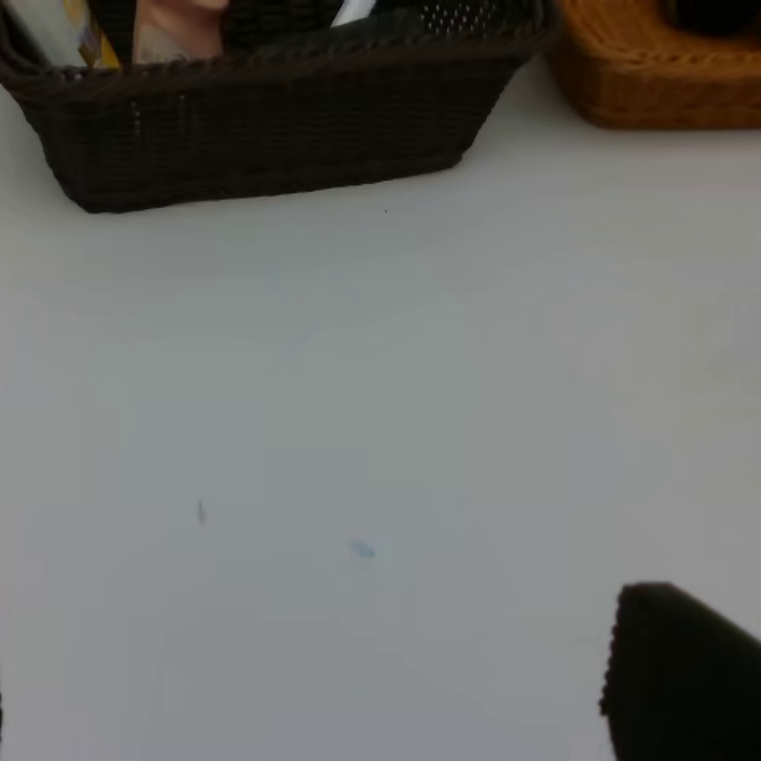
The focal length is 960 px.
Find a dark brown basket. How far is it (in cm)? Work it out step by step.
Position in the image: (267, 127)
Opposite edges: (19, 107), (493, 107)
Span in the image = 493 - 19 = 474 px
True span ≈ 20.0 cm
Distance = focal length * true span / span in the image = 960 * 20.0 / 474 = 40.5 cm
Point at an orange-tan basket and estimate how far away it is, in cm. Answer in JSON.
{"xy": [663, 89], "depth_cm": 45.3}
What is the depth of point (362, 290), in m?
0.411
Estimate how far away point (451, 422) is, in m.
0.367
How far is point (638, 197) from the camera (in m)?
0.463
